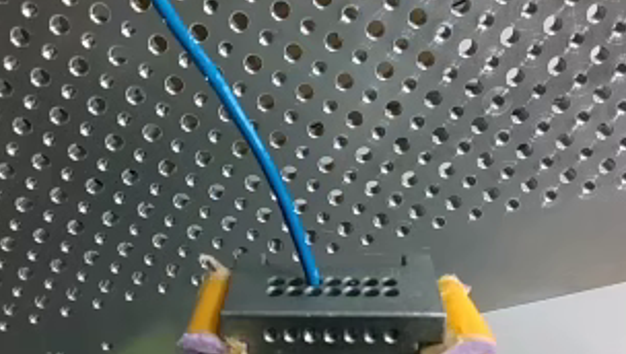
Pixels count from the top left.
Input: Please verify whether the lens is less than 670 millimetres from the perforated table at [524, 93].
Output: Yes.
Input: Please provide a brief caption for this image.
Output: Blue wire in a grey connector block
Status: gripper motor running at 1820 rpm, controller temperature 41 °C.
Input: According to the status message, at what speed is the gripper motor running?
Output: 1820 rpm
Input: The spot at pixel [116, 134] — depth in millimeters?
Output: About 316 millimetres.
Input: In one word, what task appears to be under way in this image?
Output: Wiring
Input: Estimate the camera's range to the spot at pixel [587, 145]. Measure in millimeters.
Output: About 317 millimetres.
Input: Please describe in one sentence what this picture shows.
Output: A grey rectangular block with rows of holes is positioned between two yellow-orange gripper fingers, with a blue cable running into one of its openings and a perforated metal surface behind it.
